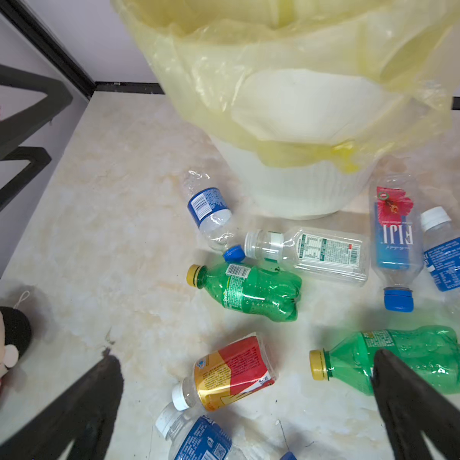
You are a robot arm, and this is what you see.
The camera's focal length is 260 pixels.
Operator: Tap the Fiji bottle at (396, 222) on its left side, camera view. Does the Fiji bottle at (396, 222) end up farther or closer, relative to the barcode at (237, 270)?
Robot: farther
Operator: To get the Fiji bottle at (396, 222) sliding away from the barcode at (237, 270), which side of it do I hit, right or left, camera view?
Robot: left
